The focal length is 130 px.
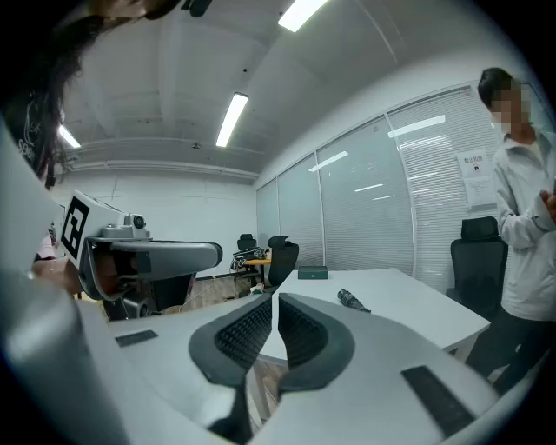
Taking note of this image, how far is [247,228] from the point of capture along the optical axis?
3.15 meters

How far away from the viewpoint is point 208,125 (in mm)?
2093

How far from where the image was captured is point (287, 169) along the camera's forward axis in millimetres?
2257

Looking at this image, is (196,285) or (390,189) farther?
(196,285)

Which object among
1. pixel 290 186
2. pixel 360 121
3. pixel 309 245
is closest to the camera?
pixel 360 121

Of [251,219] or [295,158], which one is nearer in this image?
[295,158]

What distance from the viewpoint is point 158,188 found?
7.035 ft

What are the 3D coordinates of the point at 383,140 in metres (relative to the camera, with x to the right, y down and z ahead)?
(1.086, -0.872, 1.005)

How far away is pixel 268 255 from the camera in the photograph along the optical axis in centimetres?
188.9

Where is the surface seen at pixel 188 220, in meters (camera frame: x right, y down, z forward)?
(-1.924, -0.089, 2.472)

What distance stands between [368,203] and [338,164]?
63.0 cm

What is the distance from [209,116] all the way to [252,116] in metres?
0.81

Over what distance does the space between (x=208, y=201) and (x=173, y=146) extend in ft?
4.85

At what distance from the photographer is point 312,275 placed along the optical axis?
3.152 feet

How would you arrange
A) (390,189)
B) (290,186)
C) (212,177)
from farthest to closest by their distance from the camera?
1. (212,177)
2. (290,186)
3. (390,189)

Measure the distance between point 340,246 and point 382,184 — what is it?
0.84 meters

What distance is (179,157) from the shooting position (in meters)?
2.26

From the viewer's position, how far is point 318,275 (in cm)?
95.1

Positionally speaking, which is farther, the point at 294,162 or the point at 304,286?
the point at 294,162

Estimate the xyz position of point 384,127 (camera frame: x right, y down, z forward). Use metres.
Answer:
(1.112, -1.023, 0.966)

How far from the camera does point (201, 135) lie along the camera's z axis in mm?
2268

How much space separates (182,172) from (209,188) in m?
0.73

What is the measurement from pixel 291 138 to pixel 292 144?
14.5 cm
